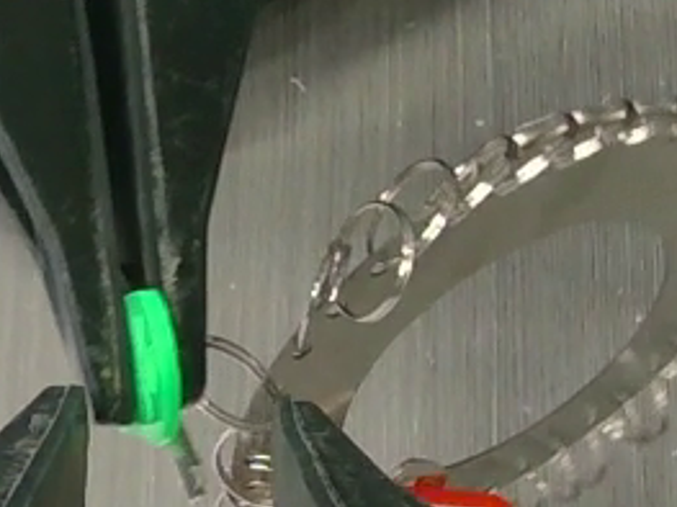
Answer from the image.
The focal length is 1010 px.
<question>Tell me: point (256,163) or point (637,497), which is nearer the camera?</question>
<answer>point (637,497)</answer>
<question>Say which is nearer to the lens: point (16,286) or point (83,137).</question>
<answer>point (83,137)</answer>
<question>Where along the depth axis is point (65,91), counting from the camera, in centimetres?</question>
<answer>about 14.9 centimeters</answer>
<question>Tell me the distance between the camera and point (410,330). Report lengths in centimetres.</question>
<answer>about 41.4 centimeters</answer>
<question>Please tell me the depth of point (467,47) as seen from the camera. Report lengths in centimetres.</question>
<answer>about 42.0 centimeters</answer>
<question>How distant is point (637,497) from point (256,163), in centimetres?</question>
<answer>about 24.6 centimeters</answer>
